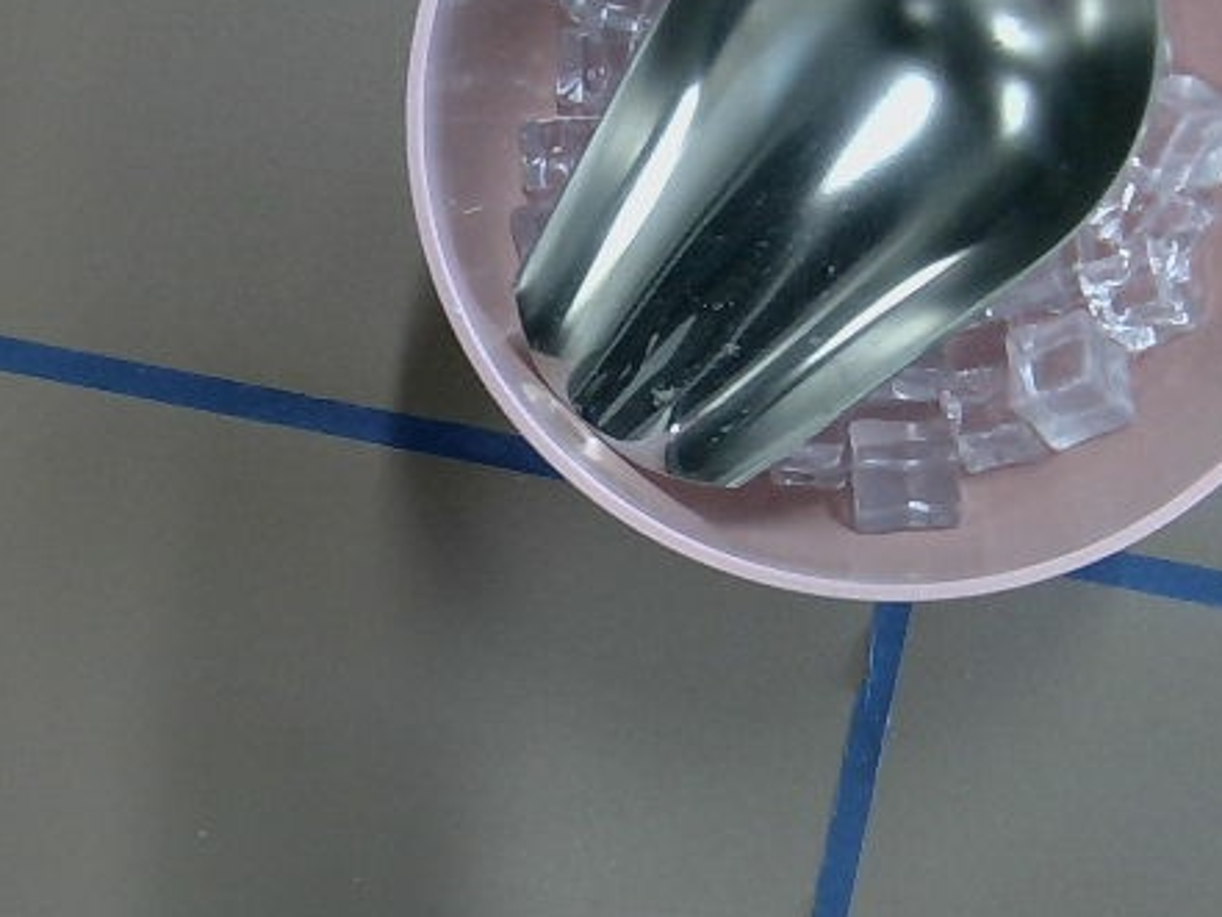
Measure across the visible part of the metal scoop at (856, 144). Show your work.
Physical span ≈ 9.5 cm
Edges: (659, 23), (1039, 256)
Apparent span = √((1039 - 659)² + (256 - 23)²) = 446 px
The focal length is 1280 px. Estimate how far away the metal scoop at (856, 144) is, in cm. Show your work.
Distance = focal length · physical span / apparent span = 1280 · 9.5 / 446 = 27.3 cm
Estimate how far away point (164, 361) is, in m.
0.369
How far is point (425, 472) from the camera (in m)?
0.366
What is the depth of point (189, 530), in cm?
37.0
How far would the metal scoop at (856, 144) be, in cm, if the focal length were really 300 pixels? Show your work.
Distance = focal length · physical span / apparent span = 300 · 9.5 / 446 = 6.4 cm
